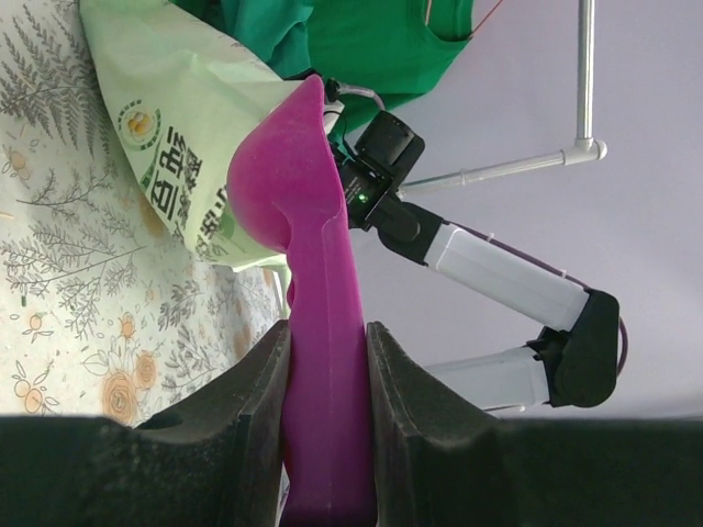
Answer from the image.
Hey, is the hand aimed at the purple scoop to within about 30 millimetres?
1: Yes
2: No
1

Side offset from my fingertips to the light green bag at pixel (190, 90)?
1: right 93 millimetres
2: left 93 millimetres
2

